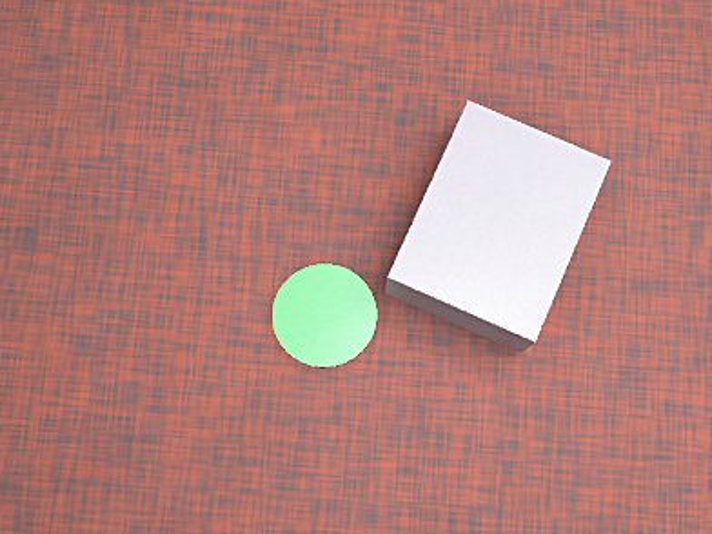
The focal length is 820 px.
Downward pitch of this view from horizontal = 76 deg
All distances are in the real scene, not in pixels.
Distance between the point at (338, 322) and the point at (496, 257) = 5.9 in
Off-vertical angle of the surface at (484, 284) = 90 deg
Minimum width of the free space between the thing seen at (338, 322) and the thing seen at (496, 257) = 0.4 in
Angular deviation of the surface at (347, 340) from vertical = 90 deg
